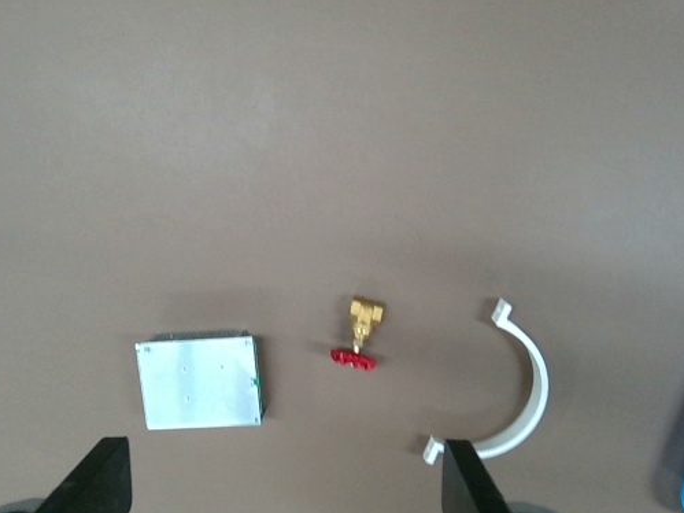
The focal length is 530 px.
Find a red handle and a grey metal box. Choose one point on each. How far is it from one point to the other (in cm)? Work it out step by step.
Red handle: pixel (352, 360), depth ~ 56.2 cm
Grey metal box: pixel (200, 380), depth ~ 57.5 cm
Difference in the image plane ~ 16.6 cm
Depth difference = 57.5 - 56.2 = 1.3 cm
Total distance = sqrt(difference in the image plane**2 + depth difference**2) = sqrt(16.6**2 + 1.3**2) = 16.7 cm
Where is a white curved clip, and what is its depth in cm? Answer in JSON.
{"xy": [540, 392], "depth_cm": 56.8}
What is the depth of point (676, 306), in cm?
57.1
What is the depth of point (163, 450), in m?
0.630
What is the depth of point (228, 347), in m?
0.568
